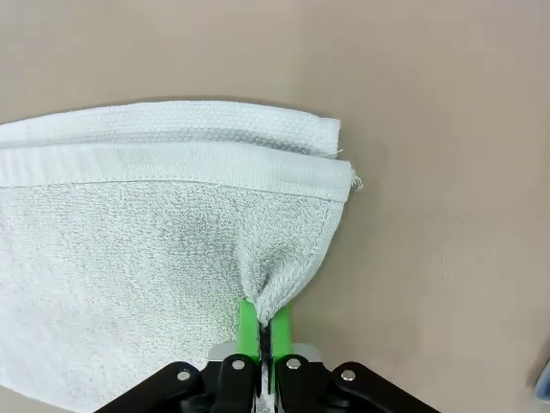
Which is farther away in this picture, the spot at (209, 43) or the spot at (478, 332)? Answer in JSON.
=> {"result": "spot at (478, 332)"}
Quick one: depth of the spot at (80, 169) in cm? No need to be exact. Answer in JSON.
=> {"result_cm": 13}
What's the distance to the spot at (381, 273) from the camera position in cm? No need to be exact. Answer in JSON.
=> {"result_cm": 15}
Quick one: how much further out is the spot at (90, 350) than the spot at (367, 96) in cm? No need to be exact. Answer in JSON.
=> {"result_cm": 2}
